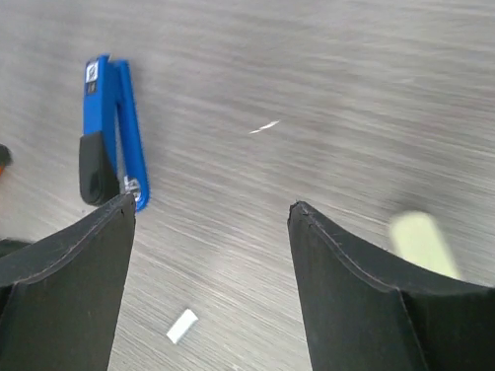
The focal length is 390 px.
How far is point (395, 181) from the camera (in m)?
0.28
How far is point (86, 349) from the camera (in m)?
0.10
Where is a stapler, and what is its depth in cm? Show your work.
Position in the image: (109, 100)
Endpoints: (82, 135), (139, 131)
Apparent span = √((139 − 82)² + (135 − 131)²) = 57 px
Real span ≈ 5.5 cm
Distance = focal length × real span ÷ apparent span = 390 × 5.5 ÷ 57 = 37.6 cm
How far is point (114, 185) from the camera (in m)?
0.34
